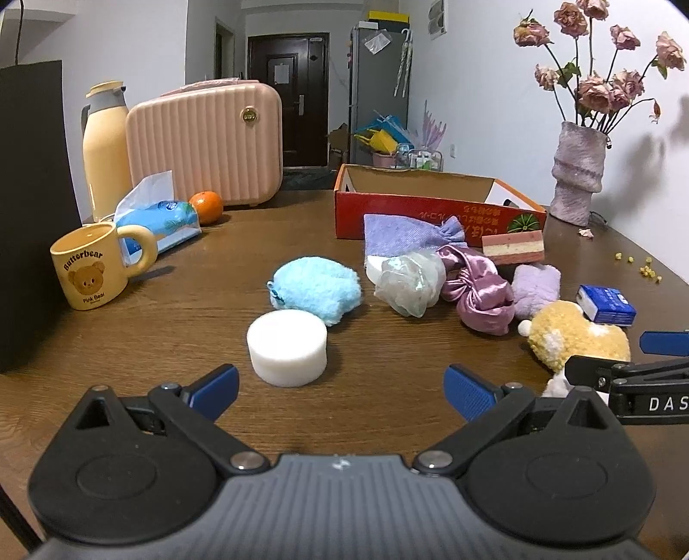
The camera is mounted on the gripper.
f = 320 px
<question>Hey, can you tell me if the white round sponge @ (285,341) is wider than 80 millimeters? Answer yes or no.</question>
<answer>No</answer>
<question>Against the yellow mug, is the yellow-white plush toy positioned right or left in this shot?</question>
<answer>Right</answer>
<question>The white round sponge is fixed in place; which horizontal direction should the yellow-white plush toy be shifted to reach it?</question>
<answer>Left</answer>
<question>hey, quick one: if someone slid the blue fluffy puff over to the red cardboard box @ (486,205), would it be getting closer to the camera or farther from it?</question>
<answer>Farther</answer>
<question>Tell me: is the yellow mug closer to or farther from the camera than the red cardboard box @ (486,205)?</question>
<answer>Closer</answer>
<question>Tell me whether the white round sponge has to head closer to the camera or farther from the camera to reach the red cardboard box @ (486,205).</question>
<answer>Farther</answer>
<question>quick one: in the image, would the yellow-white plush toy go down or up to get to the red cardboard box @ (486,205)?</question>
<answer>Up</answer>
